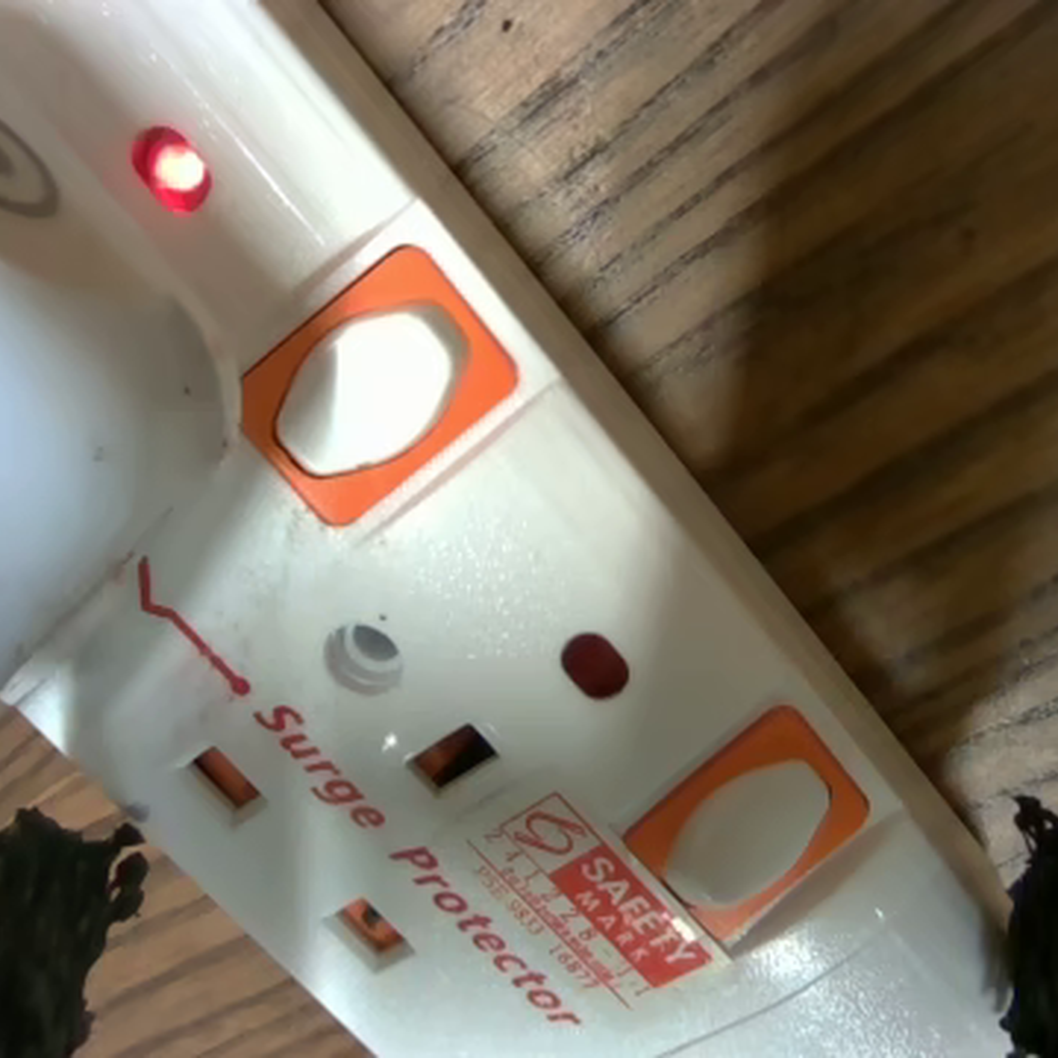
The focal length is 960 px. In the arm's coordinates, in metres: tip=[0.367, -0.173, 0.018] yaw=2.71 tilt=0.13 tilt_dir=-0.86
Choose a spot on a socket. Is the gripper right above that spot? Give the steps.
Socket: at (518, 630)
Spot straight below the gripper: (563, 874)
Error right in the picture ≈ -0.004 m
Error up in the picture ≈ 0.027 m
Picture right, in the arm's axes = (cos(yaw), sin(yaw)) = (cos(2.71), sin(2.71)) = (-0.908, 0.418)
Picture up, in the arm's axes = (-sin(yaw), cos(yaw)) = (-0.418, -0.908)
Move = error right * picture right + error up * picture up = -0.004 * (-0.908, 0.418) + 0.027 * (-0.418, -0.908) = (-0.008, -0.026) m
New position = tip + move = (0.367, -0.173) + (-0.008, -0.026) = (0.359, -0.199) m
Distance to move = sqrt((-0.008)^2 + (-0.026)^2) = 0.027 m
Lined up (within 0.02 m)? 0.027 >= 0.02, so no
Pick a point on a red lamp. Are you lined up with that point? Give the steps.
Red lamp: at (168, 166)
Spot straight below the gripper: (563, 874)
Error right in the picture ≈ -0.031 m
Error up in the picture ≈ 0.066 m
Picture right, in the arm's axes = (cos(yaw), sin(yaw)) = (cos(2.71), sin(2.71)) = (-0.908, 0.418)
Picture up, in the arm's axes = (-sin(yaw), cos(yaw)) = (-0.418, -0.908)
Move = error right * picture right + error up * picture up = -0.031 * (-0.908, 0.418) + 0.066 * (-0.418, -0.908) = (0.001, -0.073) m
New position = tip + move = (0.367, -0.173) + (0.001, -0.073) = (0.368, -0.246) m
Distance to move = sqrt(0.001^2 + (-0.073)^2) = 0.073 m
Lined up (within 0.02 m)? 0.073 >= 0.02, so no
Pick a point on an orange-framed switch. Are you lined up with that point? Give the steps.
Orange-framed switch: at (374, 386)
Spot straight below the gripper: (563, 874)
Error right in the picture ≈ -0.016 m
Error up in the picture ≈ 0.049 m
Picture right, in the arm's axes = (cos(yaw), sin(yaw)) = (cos(2.71), sin(2.71)) = (-0.908, 0.418)
Picture up, in the arm's axes = (-sin(yaw), cos(yaw)) = (-0.418, -0.908)
Move = error right * picture right + error up * picture up = -0.016 * (-0.908, 0.418) + 0.049 * (-0.418, -0.908) = (-0.006, -0.051) m
New position = tip + move = (0.367, -0.173) + (-0.006, -0.051) = (0.361, -0.224) m
Distance to move = sqrt((-0.006)^2 + (-0.051)^2) = 0.051 m
Lined up (within 0.02 m)? 0.051 >= 0.02, so no
